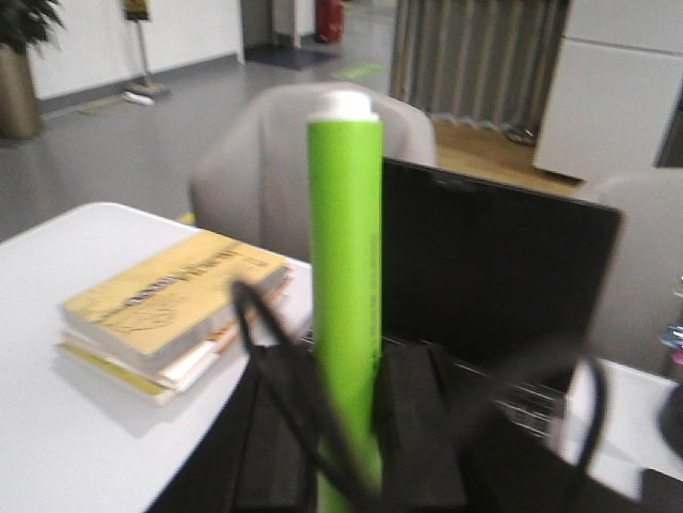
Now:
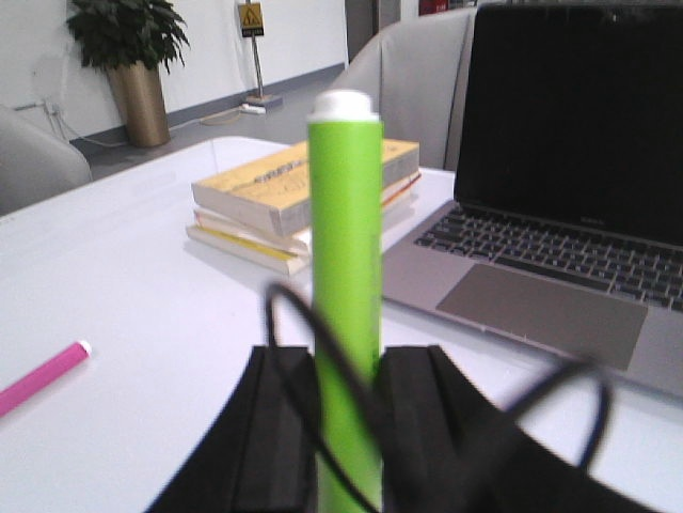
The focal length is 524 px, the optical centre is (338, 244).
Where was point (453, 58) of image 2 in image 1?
hidden
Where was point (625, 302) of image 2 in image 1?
hidden
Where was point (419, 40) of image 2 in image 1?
[299, 109]
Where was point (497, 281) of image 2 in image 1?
hidden
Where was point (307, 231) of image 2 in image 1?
[179, 362]
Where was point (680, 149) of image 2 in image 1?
[495, 292]
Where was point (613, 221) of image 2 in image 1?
[446, 340]
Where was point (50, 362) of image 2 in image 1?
out of view
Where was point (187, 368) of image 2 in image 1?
out of view
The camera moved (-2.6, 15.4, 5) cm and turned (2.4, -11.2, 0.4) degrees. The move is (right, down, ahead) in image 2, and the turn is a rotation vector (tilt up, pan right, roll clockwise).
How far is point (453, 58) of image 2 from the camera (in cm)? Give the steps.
Same point in image 1: hidden, so can't triangulate
Depth ≈ 95.4 cm
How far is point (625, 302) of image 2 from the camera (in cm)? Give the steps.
Same point in image 1: hidden, so can't triangulate
Depth ≈ 40.9 cm
